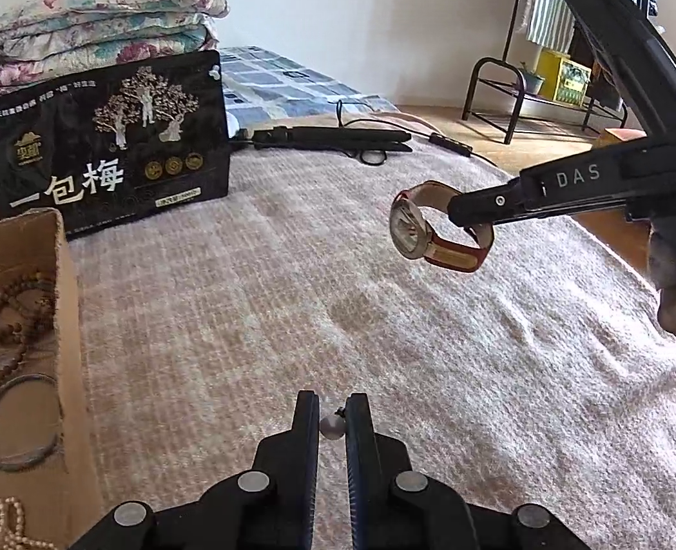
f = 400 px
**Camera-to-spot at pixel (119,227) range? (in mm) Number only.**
337

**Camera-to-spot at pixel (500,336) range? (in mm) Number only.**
284

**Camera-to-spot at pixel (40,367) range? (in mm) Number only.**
202

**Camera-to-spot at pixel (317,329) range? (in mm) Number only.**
267

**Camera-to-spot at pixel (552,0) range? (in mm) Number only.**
1438

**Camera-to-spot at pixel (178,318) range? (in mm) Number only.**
258

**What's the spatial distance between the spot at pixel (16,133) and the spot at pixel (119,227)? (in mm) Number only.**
141

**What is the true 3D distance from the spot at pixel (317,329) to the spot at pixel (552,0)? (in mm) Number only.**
2163

